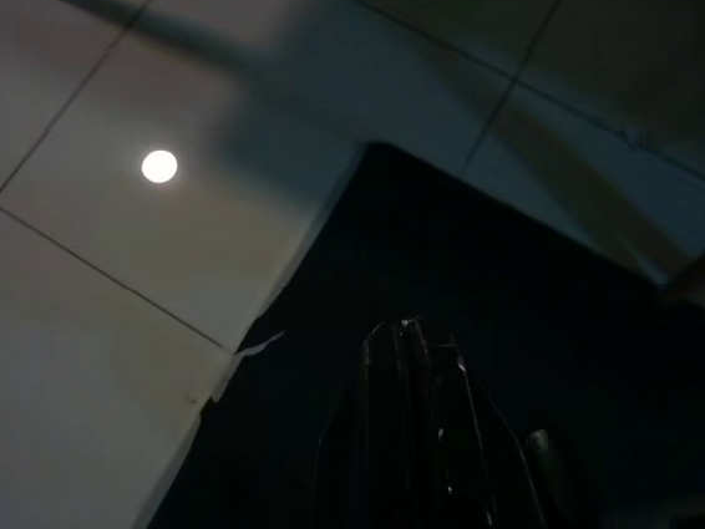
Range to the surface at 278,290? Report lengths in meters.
Roughly 0.71 m
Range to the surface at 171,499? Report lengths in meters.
Roughly 0.64 m
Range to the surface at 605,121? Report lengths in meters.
Roughly 0.80 m
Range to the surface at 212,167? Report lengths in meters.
Roughly 0.76 m
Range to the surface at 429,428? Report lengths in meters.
Roughly 0.07 m
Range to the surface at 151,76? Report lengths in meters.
Roughly 0.81 m
